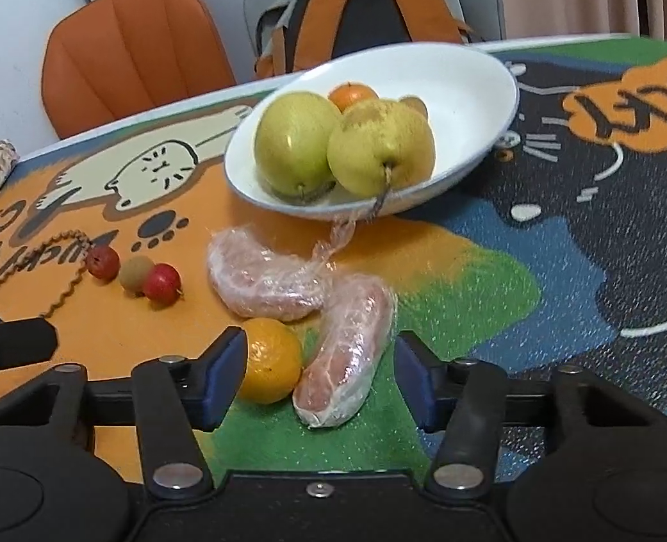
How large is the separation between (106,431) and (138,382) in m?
0.178

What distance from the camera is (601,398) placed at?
0.079 meters

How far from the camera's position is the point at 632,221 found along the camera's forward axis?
0.223 m

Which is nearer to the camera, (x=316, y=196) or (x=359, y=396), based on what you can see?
(x=359, y=396)

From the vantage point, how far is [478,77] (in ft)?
1.026

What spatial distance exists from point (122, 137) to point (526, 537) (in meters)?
0.613

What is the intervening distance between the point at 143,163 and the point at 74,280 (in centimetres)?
17.0

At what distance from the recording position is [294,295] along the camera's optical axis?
0.804 ft

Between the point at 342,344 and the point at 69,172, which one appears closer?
the point at 342,344

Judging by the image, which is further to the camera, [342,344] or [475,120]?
[475,120]

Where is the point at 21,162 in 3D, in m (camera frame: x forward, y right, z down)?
(0.673, -0.531, -0.173)

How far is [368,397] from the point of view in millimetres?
212

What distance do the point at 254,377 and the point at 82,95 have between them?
3.586ft

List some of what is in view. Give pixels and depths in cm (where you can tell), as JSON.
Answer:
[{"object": "small orange", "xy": [352, 96]}, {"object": "brown round fruit", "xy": [135, 279], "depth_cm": 30.2}, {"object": "film-wrapped pink roll", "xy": [343, 367]}, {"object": "white bowl", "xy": [485, 82], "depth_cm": 30.5}]

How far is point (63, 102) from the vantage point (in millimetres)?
978

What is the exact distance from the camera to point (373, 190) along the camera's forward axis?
0.243 meters

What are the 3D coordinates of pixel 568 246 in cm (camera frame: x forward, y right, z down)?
(22.9, 12.3, -1.0)

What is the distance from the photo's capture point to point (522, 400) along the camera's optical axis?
89 mm
